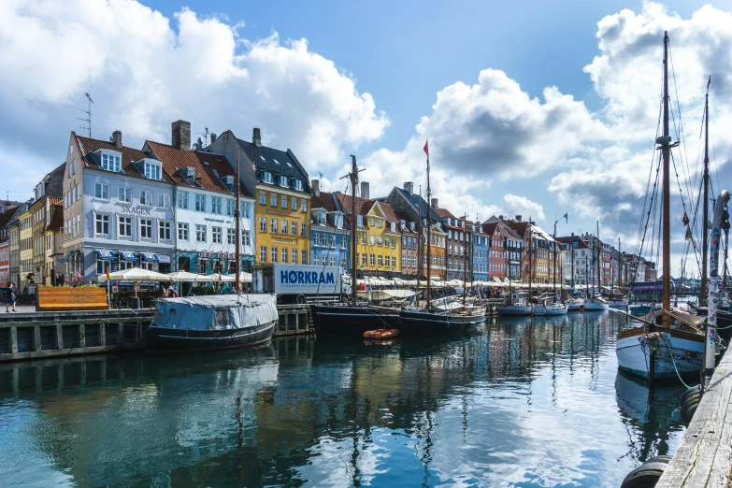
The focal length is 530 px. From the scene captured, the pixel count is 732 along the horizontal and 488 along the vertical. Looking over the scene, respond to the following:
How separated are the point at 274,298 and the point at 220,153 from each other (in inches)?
1112

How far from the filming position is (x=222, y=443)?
15164 millimetres

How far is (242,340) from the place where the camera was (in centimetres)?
3512

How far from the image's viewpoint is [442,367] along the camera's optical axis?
29141 millimetres

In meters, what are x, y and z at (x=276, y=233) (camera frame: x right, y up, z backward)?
(-10.49, 1.26, -61.78)

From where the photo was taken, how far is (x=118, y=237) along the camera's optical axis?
46938mm

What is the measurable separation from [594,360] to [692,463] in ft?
96.9

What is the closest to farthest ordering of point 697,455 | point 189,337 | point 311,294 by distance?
point 697,455, point 189,337, point 311,294

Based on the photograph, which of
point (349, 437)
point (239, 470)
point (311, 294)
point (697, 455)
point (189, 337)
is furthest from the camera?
point (311, 294)

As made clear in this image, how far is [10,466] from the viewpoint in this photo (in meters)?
13.6

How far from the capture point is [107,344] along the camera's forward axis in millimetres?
32938

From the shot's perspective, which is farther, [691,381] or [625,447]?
[691,381]

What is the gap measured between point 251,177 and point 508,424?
47638mm

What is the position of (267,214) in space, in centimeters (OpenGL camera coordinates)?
(-1128, 338, -6072)

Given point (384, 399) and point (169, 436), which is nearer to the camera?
point (169, 436)

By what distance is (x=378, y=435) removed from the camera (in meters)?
16.0

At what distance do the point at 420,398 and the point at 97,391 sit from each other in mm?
13644

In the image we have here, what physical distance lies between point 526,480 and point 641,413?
8661 mm

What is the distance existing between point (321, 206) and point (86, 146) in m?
30.7

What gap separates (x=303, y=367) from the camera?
28.5 metres

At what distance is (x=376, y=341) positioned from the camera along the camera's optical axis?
133ft

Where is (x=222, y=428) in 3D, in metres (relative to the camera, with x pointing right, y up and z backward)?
(-4.52, -5.83, -16.69)
